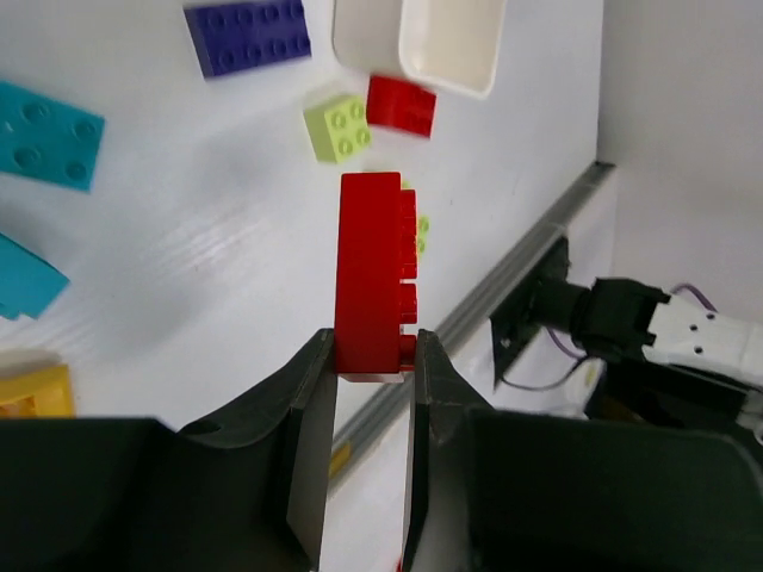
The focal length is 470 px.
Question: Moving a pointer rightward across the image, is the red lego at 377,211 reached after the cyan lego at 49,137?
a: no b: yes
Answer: b

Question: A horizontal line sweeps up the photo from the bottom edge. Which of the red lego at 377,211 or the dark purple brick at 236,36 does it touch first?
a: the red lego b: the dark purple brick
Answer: a

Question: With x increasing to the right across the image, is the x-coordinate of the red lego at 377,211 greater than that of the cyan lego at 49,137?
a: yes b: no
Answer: a

